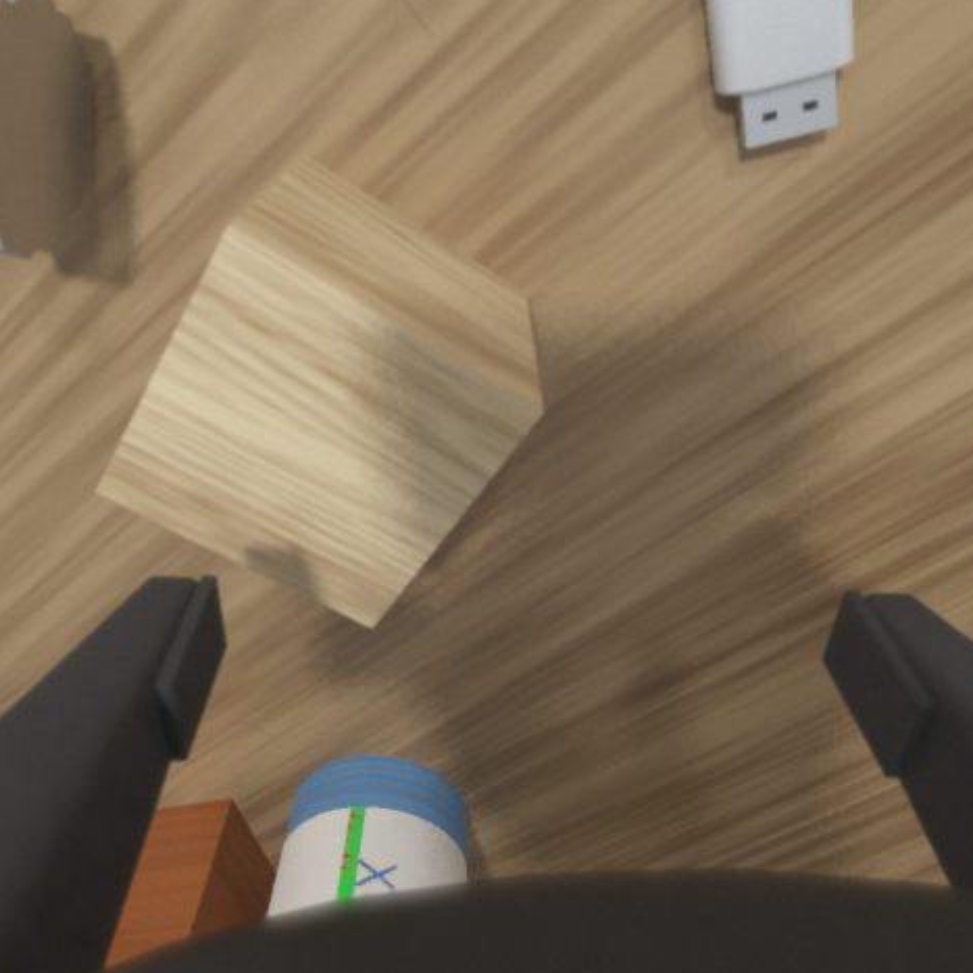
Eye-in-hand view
<question>Looking at the fingertips, which is closer: the block seen at x=330, y=396 or the spot at pixel x=661, y=586?</question>
<answer>The block seen at x=330, y=396</answer>
<question>How far forward of the tool tip is the spot at pixel x=319, y=5, along the tool axis? Roughly is fine.</question>
<answer>3 inches</answer>
<question>Tell me whether the spot at pixel x=319, y=5 is left or right of the end effector.</question>
<answer>Left</answer>
